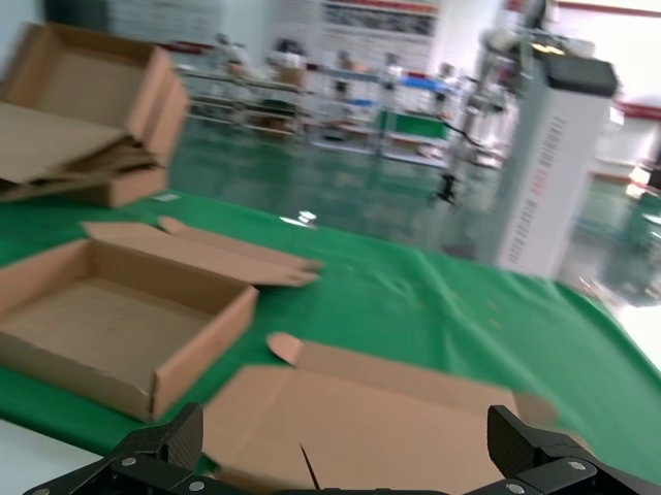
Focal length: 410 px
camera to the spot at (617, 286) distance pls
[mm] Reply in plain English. Along the camera's viewing axis, the spot at (617, 286) is 2694 millimeters out.
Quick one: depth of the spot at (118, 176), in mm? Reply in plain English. Along the camera's viewing axis, the spot at (118, 176) is 799 millimeters out.
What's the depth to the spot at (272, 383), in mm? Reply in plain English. The spot at (272, 383) appears at a camera distance of 402 millimeters.
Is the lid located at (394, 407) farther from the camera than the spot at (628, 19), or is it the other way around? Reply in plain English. Checking the lid located at (394, 407) against the spot at (628, 19), the farther from the camera turns out to be the spot at (628, 19).
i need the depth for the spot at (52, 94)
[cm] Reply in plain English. Along the camera's viewing axis, the spot at (52, 94) is 82.2 centimeters out.
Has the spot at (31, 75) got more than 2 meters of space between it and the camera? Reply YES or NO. NO
